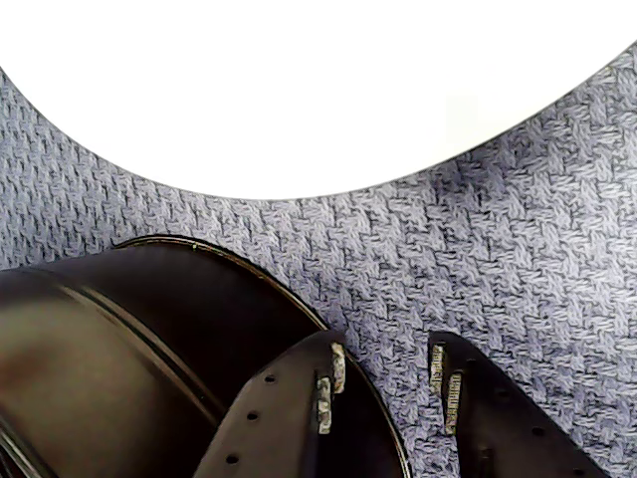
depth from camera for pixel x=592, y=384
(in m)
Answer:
It's about 0.130 m away.
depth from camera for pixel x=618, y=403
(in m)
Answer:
It's about 0.128 m away.
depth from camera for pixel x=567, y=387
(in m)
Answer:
It's about 0.135 m away.
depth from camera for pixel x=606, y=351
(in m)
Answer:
It's about 0.125 m away.
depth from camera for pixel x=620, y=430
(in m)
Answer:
It's about 0.129 m away.
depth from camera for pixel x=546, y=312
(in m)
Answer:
It's about 0.131 m away.
